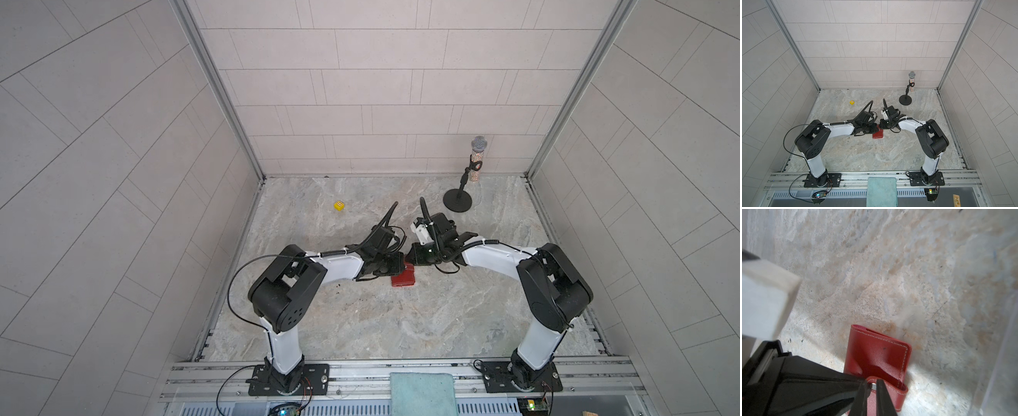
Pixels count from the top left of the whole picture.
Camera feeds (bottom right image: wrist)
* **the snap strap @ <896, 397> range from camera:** 10.8cm
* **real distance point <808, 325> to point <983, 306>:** 24.2cm
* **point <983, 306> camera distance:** 10.0cm
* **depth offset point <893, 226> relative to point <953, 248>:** 2.6cm
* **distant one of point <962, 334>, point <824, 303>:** point <824, 303>
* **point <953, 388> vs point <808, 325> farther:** point <808, 325>
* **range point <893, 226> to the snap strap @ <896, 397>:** 16.8cm
